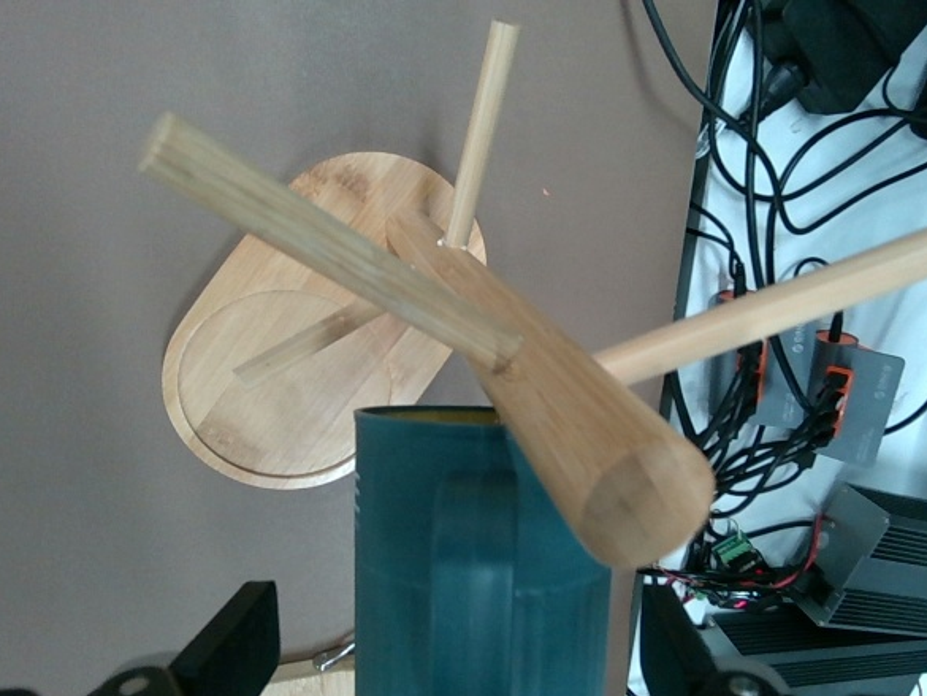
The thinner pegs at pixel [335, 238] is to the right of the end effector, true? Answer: nope
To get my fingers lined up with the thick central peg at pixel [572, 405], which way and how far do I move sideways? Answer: Something like 2.4 centimeters right.
